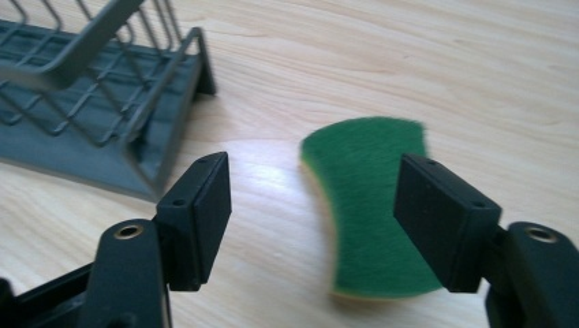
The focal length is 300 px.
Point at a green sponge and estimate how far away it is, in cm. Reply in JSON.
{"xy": [352, 151], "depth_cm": 16.8}
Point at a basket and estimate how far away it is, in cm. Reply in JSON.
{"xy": [101, 84], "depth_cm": 12.0}
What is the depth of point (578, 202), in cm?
18.6
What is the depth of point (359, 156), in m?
0.17
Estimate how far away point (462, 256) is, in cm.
7.3
